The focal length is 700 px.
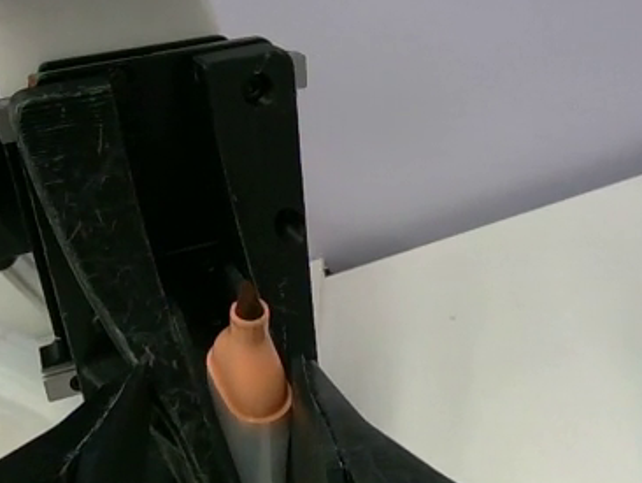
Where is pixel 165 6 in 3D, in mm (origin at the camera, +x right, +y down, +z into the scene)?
(-38, -57, 168)

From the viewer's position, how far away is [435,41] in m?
0.570

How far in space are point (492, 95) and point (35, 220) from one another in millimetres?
492

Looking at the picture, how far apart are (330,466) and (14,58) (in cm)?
12.7

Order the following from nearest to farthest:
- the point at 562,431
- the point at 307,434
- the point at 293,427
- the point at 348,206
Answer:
the point at 307,434 < the point at 293,427 < the point at 562,431 < the point at 348,206

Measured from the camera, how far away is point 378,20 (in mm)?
564

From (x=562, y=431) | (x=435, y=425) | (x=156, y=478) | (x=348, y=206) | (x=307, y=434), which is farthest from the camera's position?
(x=348, y=206)

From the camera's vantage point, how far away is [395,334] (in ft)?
1.944

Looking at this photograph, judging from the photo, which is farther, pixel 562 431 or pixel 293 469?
pixel 562 431

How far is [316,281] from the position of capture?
70.2 centimetres

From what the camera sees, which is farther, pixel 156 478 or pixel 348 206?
pixel 348 206

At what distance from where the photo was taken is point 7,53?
0.160m

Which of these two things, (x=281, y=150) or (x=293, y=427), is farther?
(x=281, y=150)

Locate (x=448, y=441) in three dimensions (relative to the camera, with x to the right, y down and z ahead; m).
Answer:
(0.088, 0.140, 0.490)

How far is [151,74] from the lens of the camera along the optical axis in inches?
6.33

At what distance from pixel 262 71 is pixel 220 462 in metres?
0.090

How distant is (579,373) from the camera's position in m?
0.485

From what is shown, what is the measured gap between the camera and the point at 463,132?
0.618 m

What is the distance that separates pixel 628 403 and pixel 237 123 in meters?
0.382

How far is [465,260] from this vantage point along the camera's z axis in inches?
24.40

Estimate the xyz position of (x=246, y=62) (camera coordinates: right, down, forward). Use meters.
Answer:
(-0.018, -0.042, 0.163)

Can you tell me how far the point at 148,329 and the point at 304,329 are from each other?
1.47 inches

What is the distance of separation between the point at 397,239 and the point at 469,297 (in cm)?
13.2
